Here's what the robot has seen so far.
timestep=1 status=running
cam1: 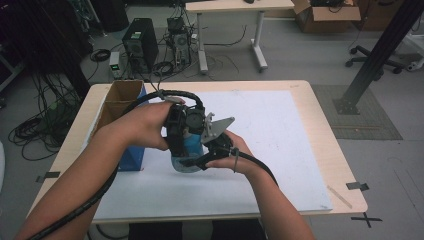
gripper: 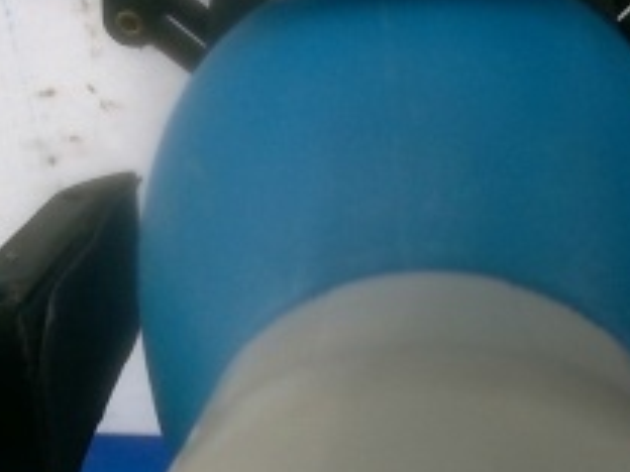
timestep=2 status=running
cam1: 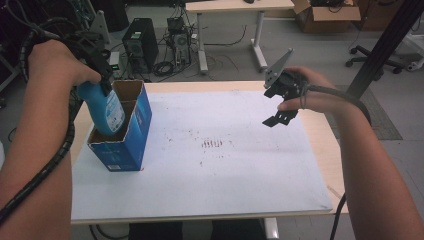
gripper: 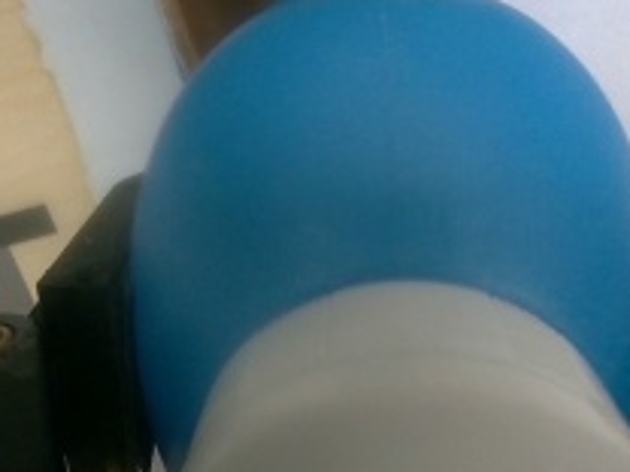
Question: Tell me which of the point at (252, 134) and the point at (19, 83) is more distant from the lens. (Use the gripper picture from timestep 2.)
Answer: The point at (19, 83).

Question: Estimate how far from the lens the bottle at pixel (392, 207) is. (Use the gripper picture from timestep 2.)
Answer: 2.6 in.

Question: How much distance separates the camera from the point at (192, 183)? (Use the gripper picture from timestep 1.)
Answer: 2.9 in.

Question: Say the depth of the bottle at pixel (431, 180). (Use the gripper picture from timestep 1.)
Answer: 2.5 in.

